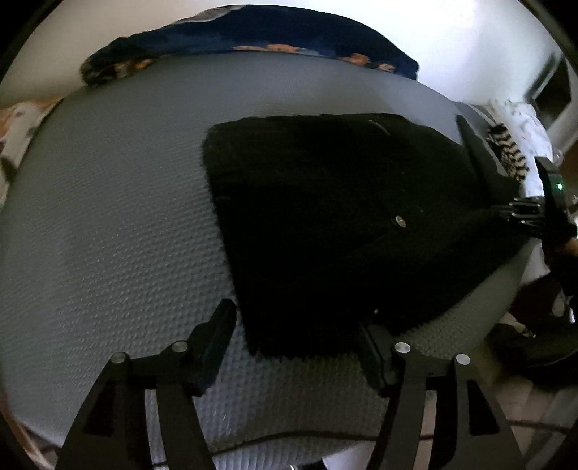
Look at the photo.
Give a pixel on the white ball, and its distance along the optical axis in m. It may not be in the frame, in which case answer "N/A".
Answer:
N/A
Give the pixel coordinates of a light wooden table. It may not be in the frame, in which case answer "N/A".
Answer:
N/A
